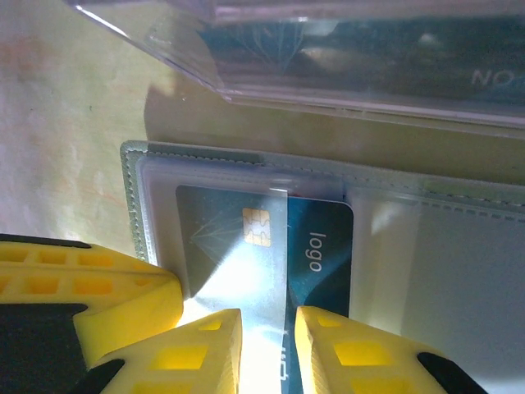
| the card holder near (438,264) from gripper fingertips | 48 mm |
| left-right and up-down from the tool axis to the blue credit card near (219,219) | left 16 mm, then up 25 mm |
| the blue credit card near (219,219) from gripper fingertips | 34 mm |
